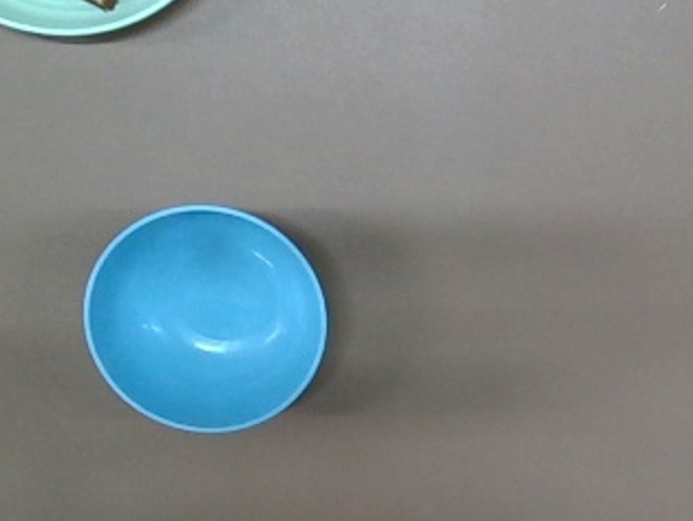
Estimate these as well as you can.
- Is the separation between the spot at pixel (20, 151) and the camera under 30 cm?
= No
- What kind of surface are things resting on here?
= A plain grayish-brown surface
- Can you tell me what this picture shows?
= An empty blue bowl sits on a plain grayish-brown surface, with part of a mint-green dish holding something brown at the top-left corner.
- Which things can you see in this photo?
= A blue bowl, part of a mint-green dish, and a small brown item on that dish.
